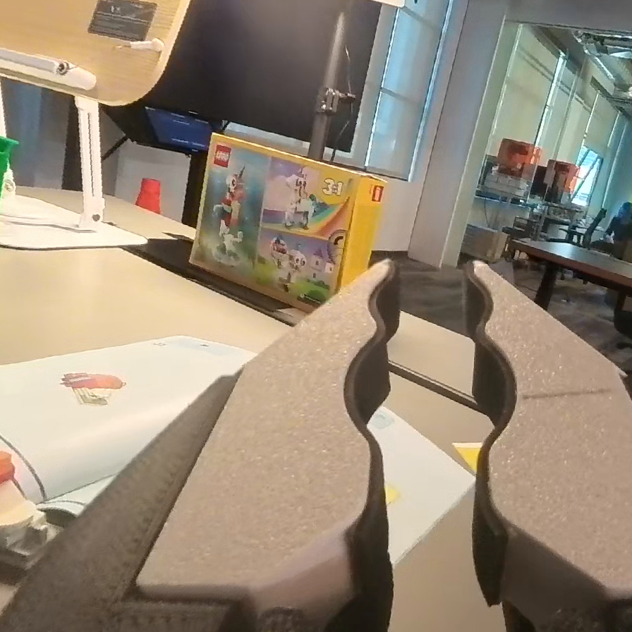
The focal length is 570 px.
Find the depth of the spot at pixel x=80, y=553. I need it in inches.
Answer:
3.0 inches
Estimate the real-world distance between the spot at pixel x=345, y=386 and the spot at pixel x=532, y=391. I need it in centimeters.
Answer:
3.1 centimeters
